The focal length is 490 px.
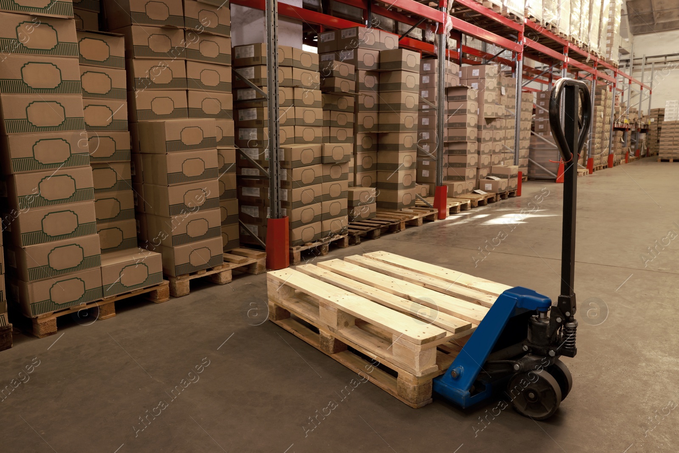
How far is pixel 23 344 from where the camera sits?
3410 mm

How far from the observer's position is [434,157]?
28.2ft

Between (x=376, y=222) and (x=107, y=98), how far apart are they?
3888 mm

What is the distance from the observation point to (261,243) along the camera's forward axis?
5.59 meters

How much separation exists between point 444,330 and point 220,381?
1.33 m

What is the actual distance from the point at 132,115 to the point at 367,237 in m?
3.49

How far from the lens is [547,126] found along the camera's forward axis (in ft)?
49.0

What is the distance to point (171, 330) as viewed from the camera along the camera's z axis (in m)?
3.64

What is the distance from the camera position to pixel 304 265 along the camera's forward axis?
13.2 ft

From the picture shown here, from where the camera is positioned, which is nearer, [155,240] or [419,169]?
[155,240]

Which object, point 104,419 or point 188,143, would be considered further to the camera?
point 188,143

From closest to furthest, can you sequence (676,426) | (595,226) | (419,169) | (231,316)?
(676,426) → (231,316) → (595,226) → (419,169)

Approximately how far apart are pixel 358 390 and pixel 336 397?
152mm

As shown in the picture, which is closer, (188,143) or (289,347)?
(289,347)

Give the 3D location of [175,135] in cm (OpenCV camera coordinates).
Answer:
(-139, -78, 419)

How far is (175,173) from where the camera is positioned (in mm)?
4227

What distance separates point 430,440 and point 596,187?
39.9 feet

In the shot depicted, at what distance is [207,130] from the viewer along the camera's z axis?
4438 millimetres

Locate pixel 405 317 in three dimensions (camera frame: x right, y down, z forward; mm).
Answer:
(376, 523, 2814)

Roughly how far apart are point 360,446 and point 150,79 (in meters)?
3.74

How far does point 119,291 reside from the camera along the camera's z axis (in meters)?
3.92

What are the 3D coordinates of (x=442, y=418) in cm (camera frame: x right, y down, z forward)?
(53, 98, 251)

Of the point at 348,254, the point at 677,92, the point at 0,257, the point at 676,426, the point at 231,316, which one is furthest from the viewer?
the point at 677,92
